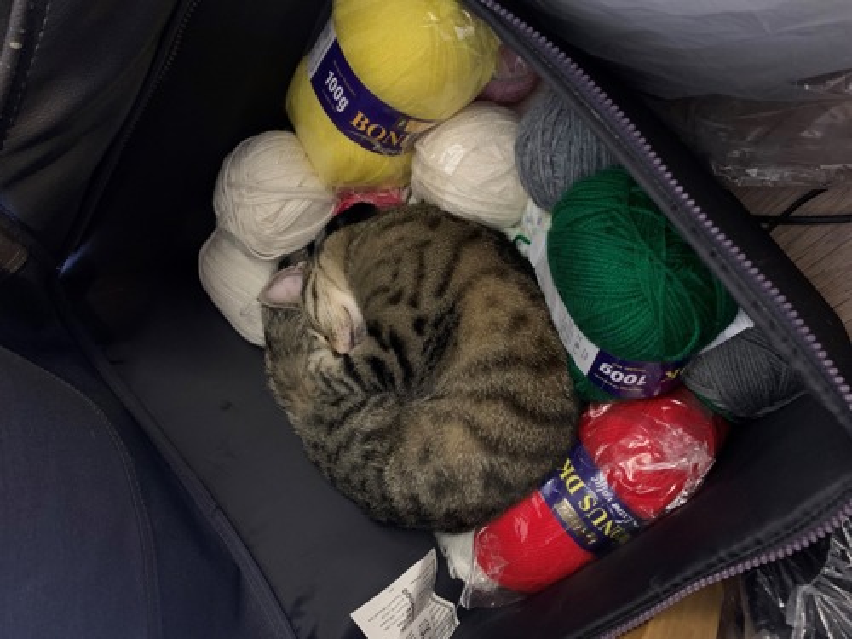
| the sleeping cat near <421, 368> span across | 19 cm. |
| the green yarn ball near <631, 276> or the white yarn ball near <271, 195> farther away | The white yarn ball. |
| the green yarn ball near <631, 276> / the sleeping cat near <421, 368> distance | 17 cm. |
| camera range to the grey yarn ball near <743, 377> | 60 cm. |
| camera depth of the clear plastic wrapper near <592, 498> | 65 cm. |
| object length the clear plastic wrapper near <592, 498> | 17 cm. |
